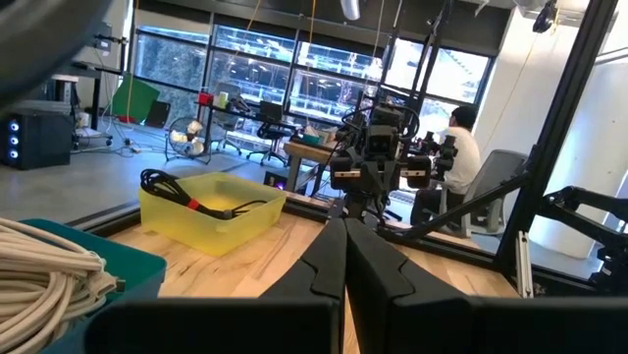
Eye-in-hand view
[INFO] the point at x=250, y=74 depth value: 4.98 m
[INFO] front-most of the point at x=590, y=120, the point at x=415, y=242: the point at x=415, y=242
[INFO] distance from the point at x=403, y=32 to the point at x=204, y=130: 3.31 m
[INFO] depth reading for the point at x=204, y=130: 4.89 m
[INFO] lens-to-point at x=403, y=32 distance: 4.62 m
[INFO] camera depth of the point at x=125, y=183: 3.14 m
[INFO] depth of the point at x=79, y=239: 0.37 m
